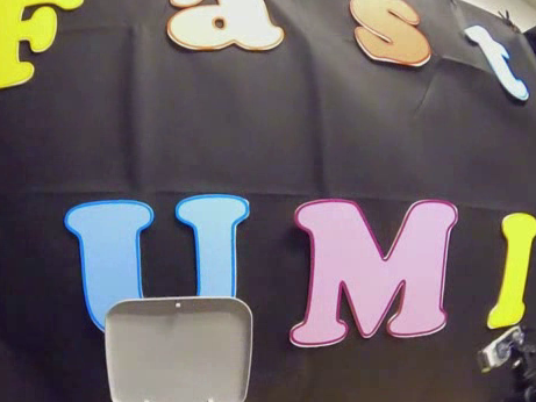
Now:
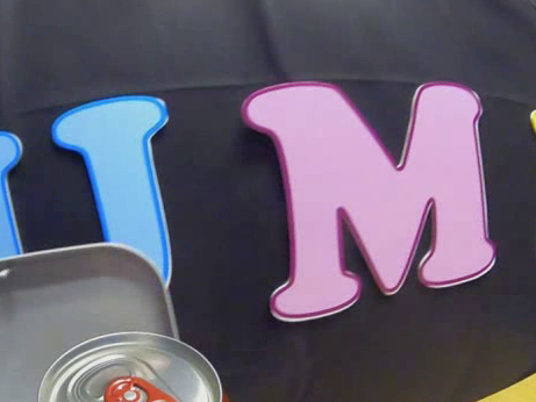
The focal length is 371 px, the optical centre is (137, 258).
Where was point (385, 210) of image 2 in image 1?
[370, 286]
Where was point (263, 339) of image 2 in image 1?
[282, 356]
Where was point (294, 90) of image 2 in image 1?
[329, 204]
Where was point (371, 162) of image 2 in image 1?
[367, 254]
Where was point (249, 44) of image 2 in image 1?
[307, 165]
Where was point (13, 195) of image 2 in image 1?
[141, 247]
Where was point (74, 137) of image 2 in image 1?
[190, 216]
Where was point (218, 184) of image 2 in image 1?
[272, 258]
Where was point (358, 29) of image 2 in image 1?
[382, 158]
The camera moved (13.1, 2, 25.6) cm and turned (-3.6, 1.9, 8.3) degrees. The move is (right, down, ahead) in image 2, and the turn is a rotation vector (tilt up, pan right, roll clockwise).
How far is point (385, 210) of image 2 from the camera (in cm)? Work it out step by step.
Match in image 1: (370, 286)
Lens distortion: too large to triangulate
Depth by eye ≈ 37.8 cm
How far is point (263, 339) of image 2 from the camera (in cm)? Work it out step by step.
Match in image 1: (282, 356)
Lens distortion: too large to triangulate
Depth by eye ≈ 44.1 cm
